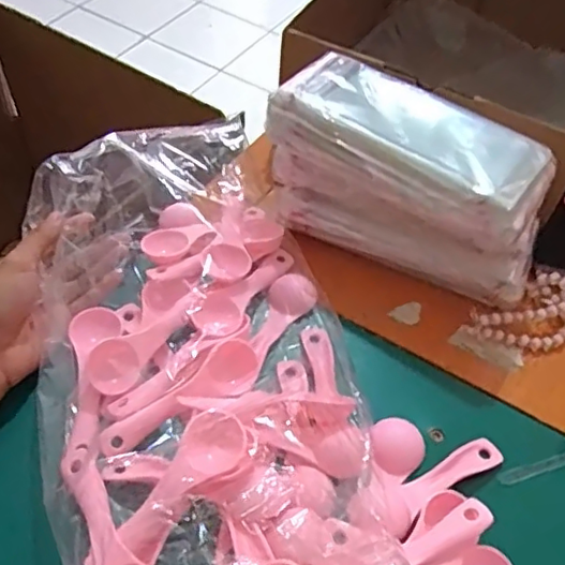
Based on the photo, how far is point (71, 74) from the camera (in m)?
0.806

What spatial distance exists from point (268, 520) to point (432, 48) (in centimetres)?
58.3

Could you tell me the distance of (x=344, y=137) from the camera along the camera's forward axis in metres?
0.462

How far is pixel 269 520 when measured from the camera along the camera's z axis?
36.4 cm

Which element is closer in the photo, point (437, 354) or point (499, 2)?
point (437, 354)

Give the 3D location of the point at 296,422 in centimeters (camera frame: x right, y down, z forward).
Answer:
(0.8, 8.7, 40.2)

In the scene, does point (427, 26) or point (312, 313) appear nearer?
point (312, 313)

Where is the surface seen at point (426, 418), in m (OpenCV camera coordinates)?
(0.097, 0.093, 0.445)

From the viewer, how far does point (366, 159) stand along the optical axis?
0.458 m

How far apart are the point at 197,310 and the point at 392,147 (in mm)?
174

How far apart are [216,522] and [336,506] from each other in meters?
0.071

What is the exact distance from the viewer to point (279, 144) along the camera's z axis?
19.71 inches

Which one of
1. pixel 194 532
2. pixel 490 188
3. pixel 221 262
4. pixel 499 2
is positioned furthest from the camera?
pixel 499 2

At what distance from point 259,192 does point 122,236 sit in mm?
139

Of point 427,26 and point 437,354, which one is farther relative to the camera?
point 427,26

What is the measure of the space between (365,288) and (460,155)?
0.420 ft

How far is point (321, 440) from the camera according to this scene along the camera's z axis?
402 millimetres

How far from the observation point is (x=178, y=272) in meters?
0.476

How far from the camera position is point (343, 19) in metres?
0.742

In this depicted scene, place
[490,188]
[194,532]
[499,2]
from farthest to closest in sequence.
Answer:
1. [499,2]
2. [490,188]
3. [194,532]

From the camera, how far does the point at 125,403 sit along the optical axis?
0.412 metres

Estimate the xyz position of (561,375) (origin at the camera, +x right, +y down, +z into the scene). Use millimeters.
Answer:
(200, 67, 474)

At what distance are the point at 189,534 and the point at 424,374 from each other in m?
0.202
